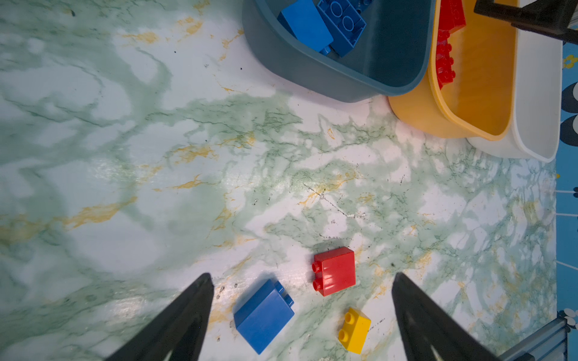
**Are you pointing at the blue brick at 265,312 closely enough that the miss is under 1.6 inches?**
no

**distance from camera to the yellow brick at 354,331? Measure in inches.**
about 8.0 inches

**How far ahead of your fingertips is the blue brick at 265,312, counting only the way the gripper faces? Measure in inches.**
about 1.5 inches

**If the hand keeps moving straight where it points, how far until the fingertips are level with the orange-yellow tub at 468,109? Measure in inches.**
about 8.9 inches

**Is the orange-yellow tub at 468,109 on the left or right of the gripper as seen in the photo?**
right

**Figure out if the end effector must move up or down in its own image frame to point at the orange-yellow tub at 468,109.**
up

**Do the fingers need to come up or go down in the wrist cam's view to aim at the yellow brick at 354,331?**
down

